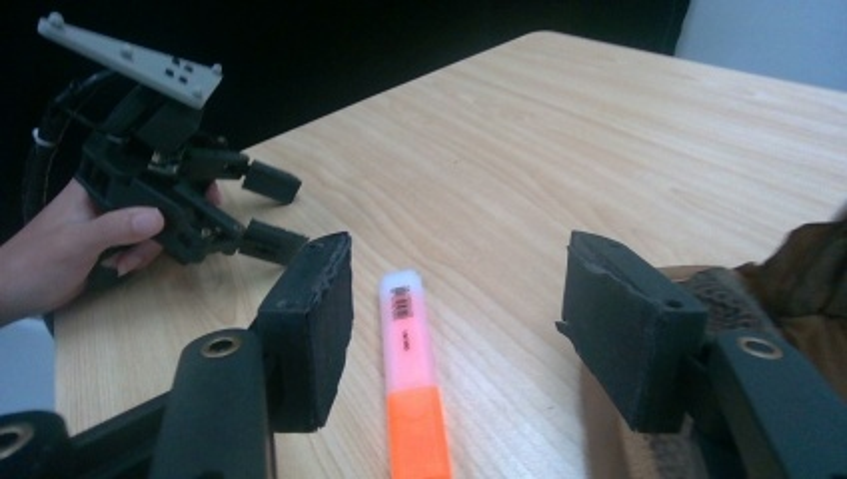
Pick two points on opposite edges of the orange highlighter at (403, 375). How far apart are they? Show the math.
Physical size ~ 2.3 cm
Edges: (386, 377), (434, 372)
Apparent size = sqrt((434 - 386)**2 + (377 - 372)**2) = 48 px
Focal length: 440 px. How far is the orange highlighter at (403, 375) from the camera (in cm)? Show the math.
Distance = focal length * physical size / apparent size = 440 * 2.3 / 48 = 21.1 cm
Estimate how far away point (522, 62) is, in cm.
51.2
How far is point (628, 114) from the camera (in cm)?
38.7
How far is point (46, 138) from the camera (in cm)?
24.9
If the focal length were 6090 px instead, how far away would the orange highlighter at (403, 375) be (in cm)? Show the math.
Distance = focal length * physical size / apparent size = 6090 * 2.3 / 48 = 291.8 cm
